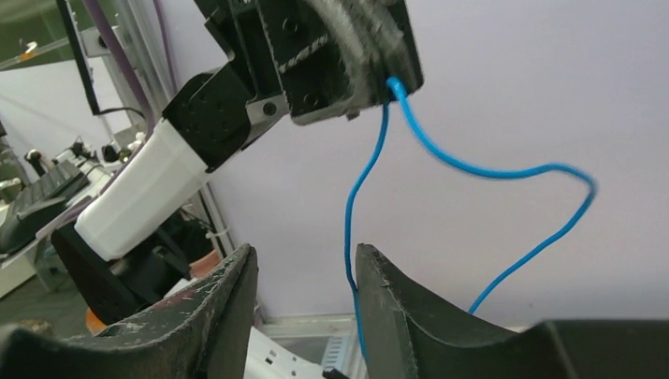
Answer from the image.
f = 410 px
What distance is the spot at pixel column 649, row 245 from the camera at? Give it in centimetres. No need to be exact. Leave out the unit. 59
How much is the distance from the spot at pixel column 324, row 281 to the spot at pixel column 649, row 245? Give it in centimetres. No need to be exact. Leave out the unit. 50
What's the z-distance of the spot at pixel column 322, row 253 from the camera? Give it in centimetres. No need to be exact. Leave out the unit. 72
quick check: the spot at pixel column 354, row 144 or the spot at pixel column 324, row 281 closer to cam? spot at pixel column 354, row 144
